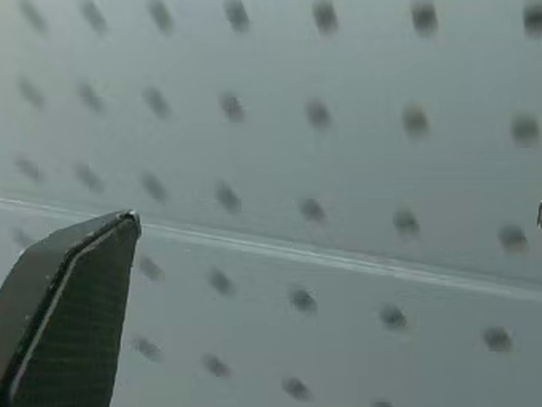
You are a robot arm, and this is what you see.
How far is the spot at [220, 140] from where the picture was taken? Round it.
Approx. 0.17 meters.
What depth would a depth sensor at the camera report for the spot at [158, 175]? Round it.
Approx. 0.18 meters.
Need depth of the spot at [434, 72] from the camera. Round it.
Approx. 0.14 meters.
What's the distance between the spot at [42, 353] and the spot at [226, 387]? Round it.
Approx. 0.12 meters.
